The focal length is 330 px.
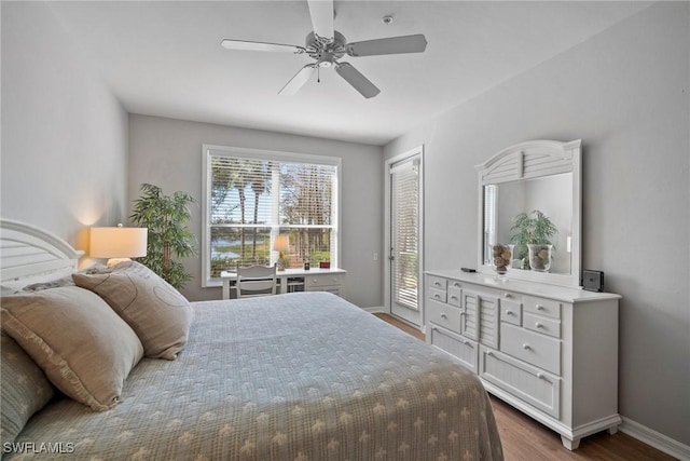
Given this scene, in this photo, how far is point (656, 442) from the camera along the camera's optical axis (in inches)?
76.8

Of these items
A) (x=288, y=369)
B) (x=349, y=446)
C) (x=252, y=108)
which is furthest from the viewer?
(x=252, y=108)

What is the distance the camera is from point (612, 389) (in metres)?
2.09

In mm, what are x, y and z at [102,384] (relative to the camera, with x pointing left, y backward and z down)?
(785, -1059, 500)

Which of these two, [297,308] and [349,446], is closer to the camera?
[349,446]

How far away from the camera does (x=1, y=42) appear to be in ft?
4.93

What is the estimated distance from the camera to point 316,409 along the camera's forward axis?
1.08 meters

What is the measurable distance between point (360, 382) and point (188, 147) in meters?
3.81

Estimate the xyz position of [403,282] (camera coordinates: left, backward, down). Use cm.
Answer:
(-84, -469, 74)

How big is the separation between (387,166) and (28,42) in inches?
158

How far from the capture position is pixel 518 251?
2.81m

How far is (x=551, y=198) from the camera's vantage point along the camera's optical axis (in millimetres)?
2531

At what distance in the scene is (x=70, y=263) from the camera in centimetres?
218

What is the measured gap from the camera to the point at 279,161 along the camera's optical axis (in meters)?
4.52

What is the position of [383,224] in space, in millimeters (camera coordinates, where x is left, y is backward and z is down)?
(-597, -5094, -101)

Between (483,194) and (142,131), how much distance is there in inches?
153

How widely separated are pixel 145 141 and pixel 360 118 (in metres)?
2.57

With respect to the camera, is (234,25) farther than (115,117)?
No

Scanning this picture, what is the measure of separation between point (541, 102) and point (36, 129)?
3465 millimetres

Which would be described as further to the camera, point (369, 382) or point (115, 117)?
point (115, 117)

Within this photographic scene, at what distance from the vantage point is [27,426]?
0.95m

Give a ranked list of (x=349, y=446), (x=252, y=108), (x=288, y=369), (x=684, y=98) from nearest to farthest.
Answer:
(x=349, y=446)
(x=288, y=369)
(x=684, y=98)
(x=252, y=108)

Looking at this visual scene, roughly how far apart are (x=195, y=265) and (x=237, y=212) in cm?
84
